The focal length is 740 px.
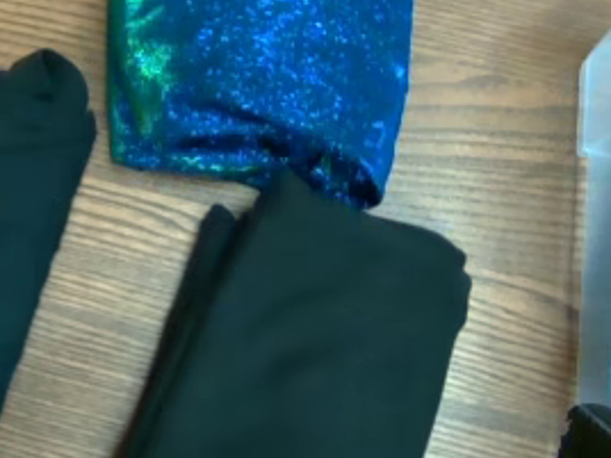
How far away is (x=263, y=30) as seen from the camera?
13.99 inches

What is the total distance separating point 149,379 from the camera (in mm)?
377

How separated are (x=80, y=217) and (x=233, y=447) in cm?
14.7

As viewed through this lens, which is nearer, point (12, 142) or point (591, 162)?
point (12, 142)

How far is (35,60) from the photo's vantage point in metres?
0.358

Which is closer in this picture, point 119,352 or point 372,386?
point 372,386

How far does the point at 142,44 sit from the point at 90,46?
76 millimetres

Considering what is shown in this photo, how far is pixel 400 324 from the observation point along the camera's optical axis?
354 mm

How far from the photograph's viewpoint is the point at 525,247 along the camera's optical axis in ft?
1.416

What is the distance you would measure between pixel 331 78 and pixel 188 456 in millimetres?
187

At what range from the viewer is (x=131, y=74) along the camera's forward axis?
35.5cm

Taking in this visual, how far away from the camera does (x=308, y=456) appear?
0.333m

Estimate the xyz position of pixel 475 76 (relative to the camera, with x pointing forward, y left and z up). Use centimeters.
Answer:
(45.3, -9.9, 9.2)

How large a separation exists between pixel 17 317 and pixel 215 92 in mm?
148

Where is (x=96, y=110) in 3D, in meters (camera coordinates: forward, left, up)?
(0.403, 0.118, 0.067)

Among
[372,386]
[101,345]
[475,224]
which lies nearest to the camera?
[372,386]

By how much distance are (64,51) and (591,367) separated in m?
0.332

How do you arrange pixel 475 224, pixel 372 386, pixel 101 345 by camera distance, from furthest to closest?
pixel 475 224 > pixel 101 345 > pixel 372 386

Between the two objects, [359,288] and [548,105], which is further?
[548,105]

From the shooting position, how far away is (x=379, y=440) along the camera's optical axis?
0.344 meters

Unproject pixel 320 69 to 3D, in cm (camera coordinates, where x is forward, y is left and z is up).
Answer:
(36.1, -0.6, 7.8)

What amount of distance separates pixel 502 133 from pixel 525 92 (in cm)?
3.2

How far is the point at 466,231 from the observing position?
0.428 metres
